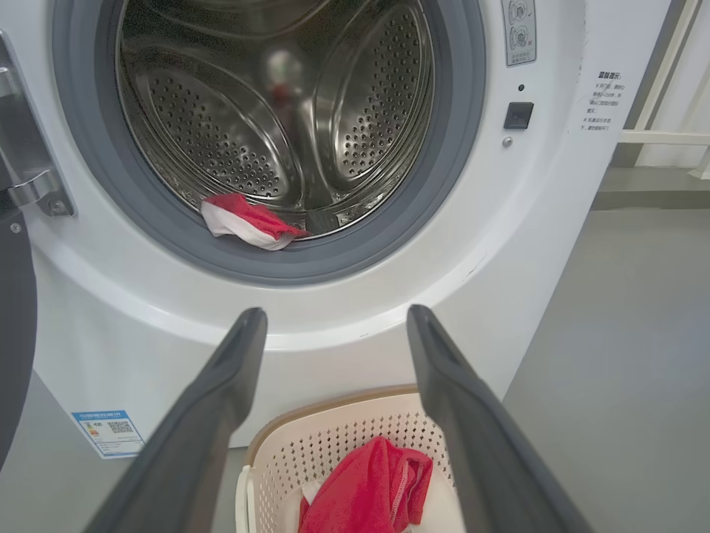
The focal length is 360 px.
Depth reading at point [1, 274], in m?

Approx. 0.239 m

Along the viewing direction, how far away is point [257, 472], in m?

Approx. 0.385 m

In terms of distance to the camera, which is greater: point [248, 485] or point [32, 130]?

Point [248, 485]

